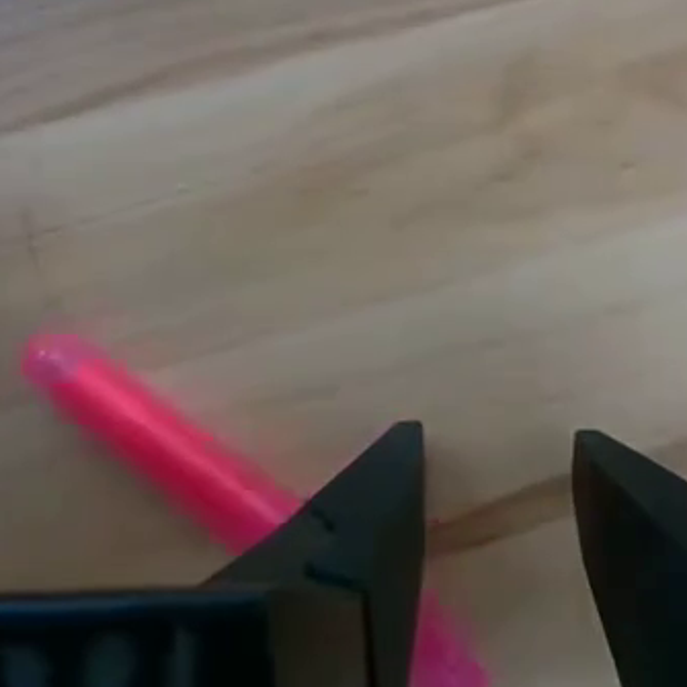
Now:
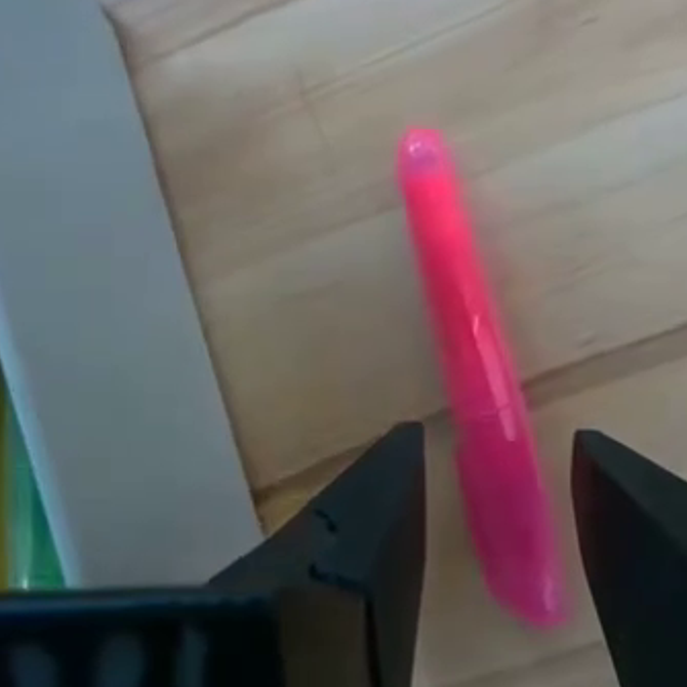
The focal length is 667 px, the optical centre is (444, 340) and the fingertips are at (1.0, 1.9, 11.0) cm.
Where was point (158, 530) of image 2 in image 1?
out of view
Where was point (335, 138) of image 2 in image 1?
[60, 290]
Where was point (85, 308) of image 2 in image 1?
out of view
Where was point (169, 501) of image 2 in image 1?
out of view
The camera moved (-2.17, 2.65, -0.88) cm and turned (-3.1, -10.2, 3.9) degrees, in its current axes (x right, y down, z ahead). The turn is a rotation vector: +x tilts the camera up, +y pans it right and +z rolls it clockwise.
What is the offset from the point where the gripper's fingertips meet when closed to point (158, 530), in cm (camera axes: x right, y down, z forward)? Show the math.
In image 1: out of view, so can't triangulate
Depth by eye ≈ 9.5 cm
Right of the camera = (x - centre x) · depth / focal length = (158 - 444) · 9.5 / 667 = -4.1 cm
Down from the camera = (y - centre y) · depth / focal length = (530 - 340) · 9.5 / 667 = 2.7 cm
From the fingertips = (right, down, depth) - fingertips = (-4.1, 2.7, 9.5) - (1.0, 1.9, 11.0) = (-5.1, 0.8, -1.5) cm
Between the fingers? no
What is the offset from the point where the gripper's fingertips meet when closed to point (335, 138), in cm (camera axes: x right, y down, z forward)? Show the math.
In image 1: (60, 290)
Lens distortion: small
Corrected for the turn = (60, 290) rotated by (3.1, 10.2, -3.9) degrees = (200, 279)
Shift in y = 279 - 138 = 141 px
Pixels from centre = 279 - 340 = -61 px
Depth = (focal length · move down - pixels from centre · move ahead) / shift = (667 · 2.65 - (-61) · (-0.88)) / 141 = (1767.55 - 53.68) / 141 = 1713.87 / 141 = 12.2 cm
Right of the camera = (x - centre x) · depth / focal length = (335 - 444) · 12.2 / 667 = -2.0 cm
Down from the camera = (y - centre y) · depth / focal length = (138 - 340) · 12.2 / 667 = -3.7 cm
From the fingertips = (right, down, depth) - fingertips = (-2.0, -3.7, 12.2) - (1.0, 1.9, 11.0) = (-3.0, -5.6, 1.2) cm
Between the fingers? no
